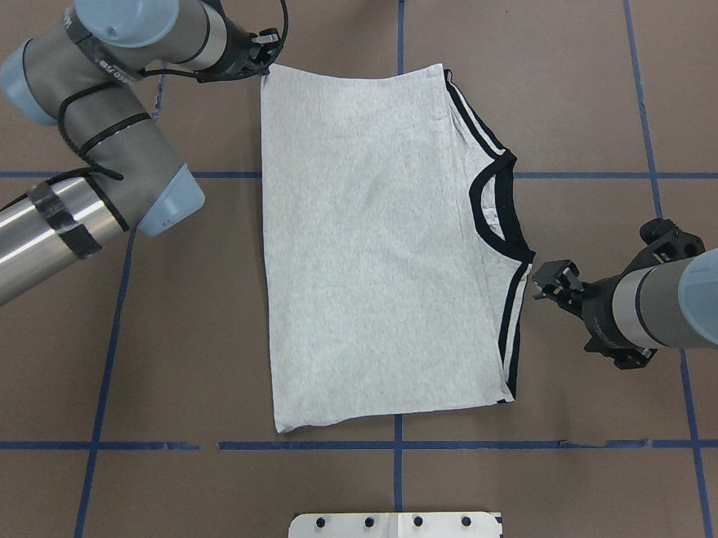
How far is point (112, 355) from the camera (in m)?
0.792
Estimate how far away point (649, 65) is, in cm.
98.0
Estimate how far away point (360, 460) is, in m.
0.748
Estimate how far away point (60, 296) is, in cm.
82.4
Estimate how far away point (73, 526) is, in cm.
71.6
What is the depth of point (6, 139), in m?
0.911
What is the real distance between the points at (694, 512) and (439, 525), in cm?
32.8
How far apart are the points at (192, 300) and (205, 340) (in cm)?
6.5
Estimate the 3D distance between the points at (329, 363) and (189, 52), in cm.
42.6
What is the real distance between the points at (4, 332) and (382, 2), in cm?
79.2
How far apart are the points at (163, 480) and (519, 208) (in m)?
0.623
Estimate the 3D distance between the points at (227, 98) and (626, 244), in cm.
67.8
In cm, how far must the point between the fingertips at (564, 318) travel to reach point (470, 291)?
15.1
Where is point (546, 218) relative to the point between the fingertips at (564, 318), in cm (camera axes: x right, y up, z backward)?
1.4, 13.3, -15.6
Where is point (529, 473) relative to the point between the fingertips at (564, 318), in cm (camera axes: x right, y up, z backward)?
-3.8, -20.5, -2.5
